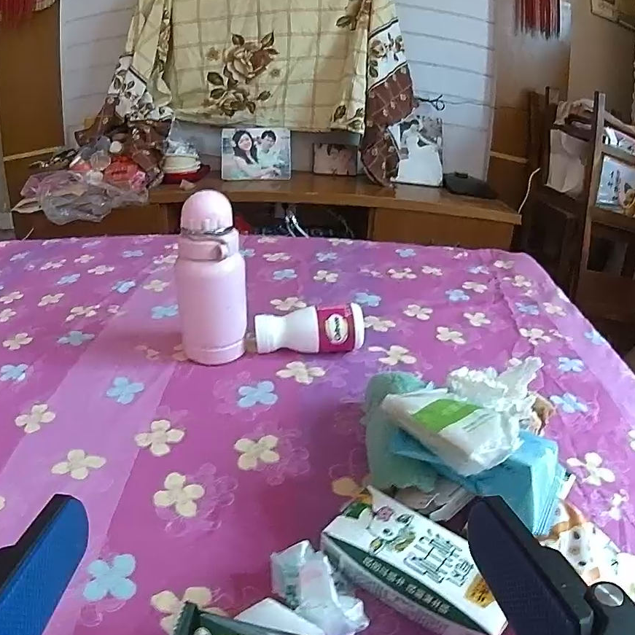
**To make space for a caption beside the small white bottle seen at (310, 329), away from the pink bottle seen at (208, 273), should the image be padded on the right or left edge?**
Right.

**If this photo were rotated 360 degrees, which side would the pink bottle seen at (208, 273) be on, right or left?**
Left.

